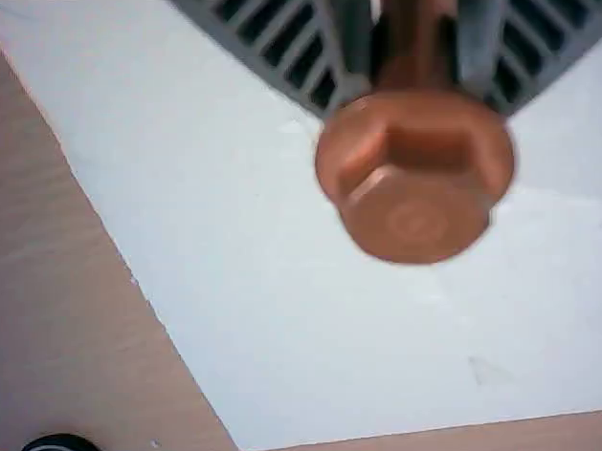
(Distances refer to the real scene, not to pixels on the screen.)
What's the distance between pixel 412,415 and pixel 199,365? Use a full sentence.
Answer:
Pixel 412,415 and pixel 199,365 are 140 mm apart.
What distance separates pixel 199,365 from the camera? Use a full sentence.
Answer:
Pixel 199,365 sits 265 mm from the camera.
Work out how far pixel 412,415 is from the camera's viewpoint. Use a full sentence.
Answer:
The distance between the lens and pixel 412,415 is 282 mm.
